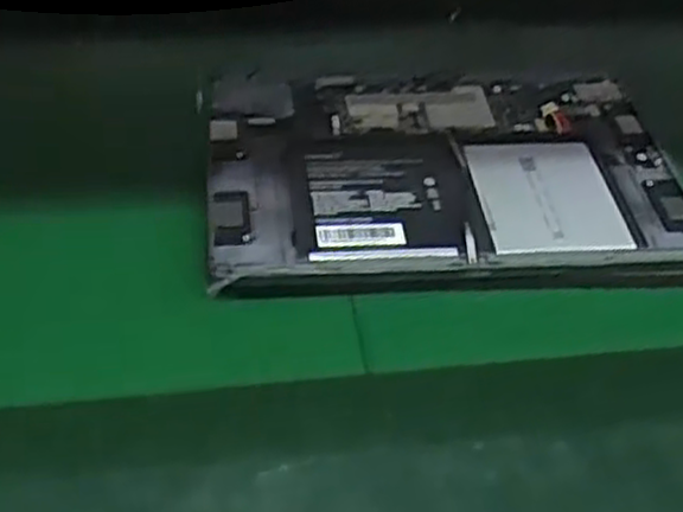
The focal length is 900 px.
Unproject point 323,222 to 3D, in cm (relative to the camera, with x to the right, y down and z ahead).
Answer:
(-0.9, -1.7, 45.0)

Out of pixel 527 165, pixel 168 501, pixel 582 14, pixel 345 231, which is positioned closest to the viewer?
pixel 168 501

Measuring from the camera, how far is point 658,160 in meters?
0.506

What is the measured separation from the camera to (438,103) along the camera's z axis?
0.529m

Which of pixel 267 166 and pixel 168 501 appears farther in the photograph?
pixel 267 166

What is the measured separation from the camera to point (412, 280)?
1.428ft

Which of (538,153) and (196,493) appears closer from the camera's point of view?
(196,493)

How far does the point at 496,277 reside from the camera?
44.1 centimetres

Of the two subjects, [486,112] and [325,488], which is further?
[486,112]

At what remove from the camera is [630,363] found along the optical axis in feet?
1.337

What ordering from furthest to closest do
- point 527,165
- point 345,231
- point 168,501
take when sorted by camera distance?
point 527,165 → point 345,231 → point 168,501

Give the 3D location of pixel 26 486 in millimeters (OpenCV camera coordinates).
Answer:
(-117, 86, 334)

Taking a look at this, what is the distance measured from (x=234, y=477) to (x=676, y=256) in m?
0.248

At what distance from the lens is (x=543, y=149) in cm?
50.8

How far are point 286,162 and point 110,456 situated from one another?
197 mm

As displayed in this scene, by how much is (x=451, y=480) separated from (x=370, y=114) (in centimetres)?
23.2

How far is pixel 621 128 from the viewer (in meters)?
0.528

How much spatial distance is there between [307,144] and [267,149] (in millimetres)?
23

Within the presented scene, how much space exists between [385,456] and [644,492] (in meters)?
0.105

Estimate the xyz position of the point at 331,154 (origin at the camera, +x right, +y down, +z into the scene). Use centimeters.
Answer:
(-0.5, -5.5, 49.0)

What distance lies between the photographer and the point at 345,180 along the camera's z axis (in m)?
0.477

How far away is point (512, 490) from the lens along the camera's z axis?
0.361 metres

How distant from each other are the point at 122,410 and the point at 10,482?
0.048 m
